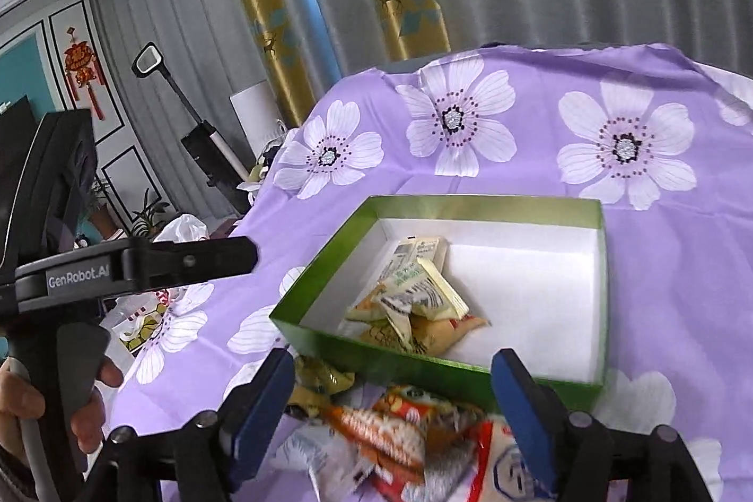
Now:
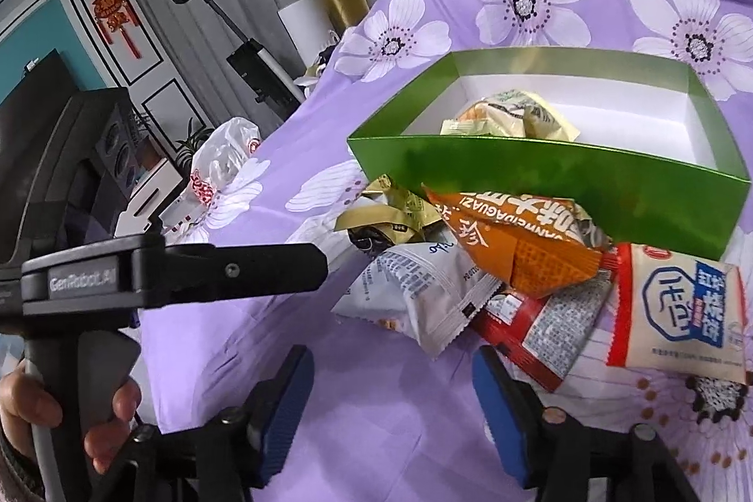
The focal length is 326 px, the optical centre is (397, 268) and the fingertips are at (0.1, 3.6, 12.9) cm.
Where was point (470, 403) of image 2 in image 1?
out of view
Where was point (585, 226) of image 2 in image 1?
[450, 416]
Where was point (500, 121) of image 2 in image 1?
[390, 317]
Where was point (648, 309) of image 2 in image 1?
[497, 478]
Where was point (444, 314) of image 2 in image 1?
[339, 481]
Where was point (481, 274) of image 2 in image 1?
[364, 454]
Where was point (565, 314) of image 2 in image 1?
[430, 479]
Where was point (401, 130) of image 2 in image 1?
[313, 301]
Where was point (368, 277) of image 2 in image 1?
[287, 449]
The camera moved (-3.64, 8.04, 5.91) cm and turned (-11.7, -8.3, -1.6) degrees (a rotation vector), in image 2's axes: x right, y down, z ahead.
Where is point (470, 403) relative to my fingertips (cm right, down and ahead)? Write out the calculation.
Match in image 1: out of view, so can't triangulate
Depth by eye ≈ 14.9 cm
Right of the camera ≈ 3.6 cm
Down from the camera ≈ 6.7 cm
Offset = (right, down, depth) − fingertips = (3.6, 6.7, 14.9) − (0.1, 3.6, 12.9) = (3.5, 3.1, 2.0) cm
Between the fingers? no
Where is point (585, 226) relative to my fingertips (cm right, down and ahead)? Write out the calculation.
Match in image 1: (450, 416)
Lens distortion: too large to triangulate
Depth by eye ≈ 14.9 cm
Right of the camera ≈ 9.9 cm
Down from the camera ≈ -2.2 cm
Offset = (right, down, depth) − fingertips = (9.9, -2.2, 14.9) − (0.1, 3.6, 12.9) = (9.8, -5.8, 2.0) cm
Between the fingers? no
